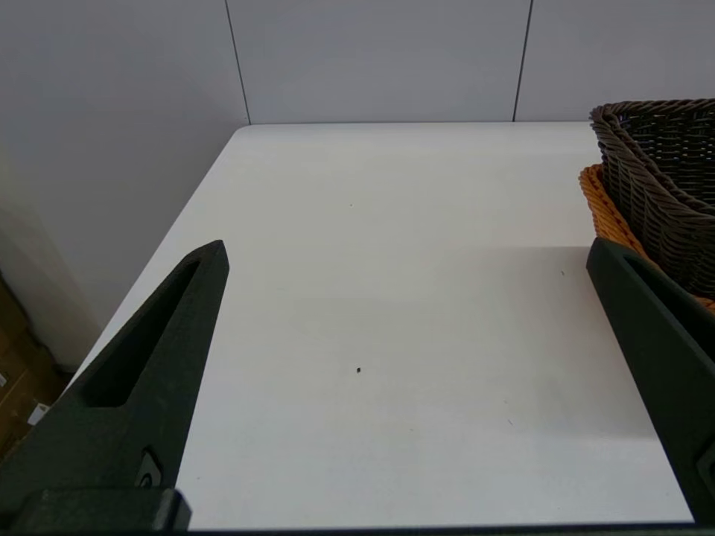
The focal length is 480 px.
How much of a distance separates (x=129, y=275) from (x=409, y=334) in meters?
0.754

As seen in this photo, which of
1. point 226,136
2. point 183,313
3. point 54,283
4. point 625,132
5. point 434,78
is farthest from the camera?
point 54,283

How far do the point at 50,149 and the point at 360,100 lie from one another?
0.511 m

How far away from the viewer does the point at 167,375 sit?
84mm

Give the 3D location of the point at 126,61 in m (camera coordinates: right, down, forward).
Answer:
(-0.327, -0.294, 0.699)

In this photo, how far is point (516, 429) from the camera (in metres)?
0.318

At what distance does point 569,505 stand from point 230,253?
0.362 m

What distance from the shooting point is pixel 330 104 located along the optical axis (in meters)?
0.718

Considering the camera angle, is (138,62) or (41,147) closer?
(138,62)

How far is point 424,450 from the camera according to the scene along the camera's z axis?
31.0cm

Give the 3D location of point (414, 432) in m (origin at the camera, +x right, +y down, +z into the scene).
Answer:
(0.039, 0.111, 0.321)

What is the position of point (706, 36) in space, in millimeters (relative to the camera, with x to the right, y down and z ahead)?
(468, -311, 621)

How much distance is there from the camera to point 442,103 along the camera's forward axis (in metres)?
0.703

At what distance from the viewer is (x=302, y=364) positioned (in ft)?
1.218

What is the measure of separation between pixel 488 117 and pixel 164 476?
2.357 feet

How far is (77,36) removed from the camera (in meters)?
0.682

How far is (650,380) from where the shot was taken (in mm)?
94

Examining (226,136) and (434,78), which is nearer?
(434,78)

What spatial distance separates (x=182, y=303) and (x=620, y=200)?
0.350 m

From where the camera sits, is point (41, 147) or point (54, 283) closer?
point (41, 147)

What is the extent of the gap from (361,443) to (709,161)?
0.379m

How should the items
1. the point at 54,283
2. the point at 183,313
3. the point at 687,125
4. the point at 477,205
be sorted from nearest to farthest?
the point at 183,313
the point at 687,125
the point at 477,205
the point at 54,283

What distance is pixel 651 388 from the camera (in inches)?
3.69
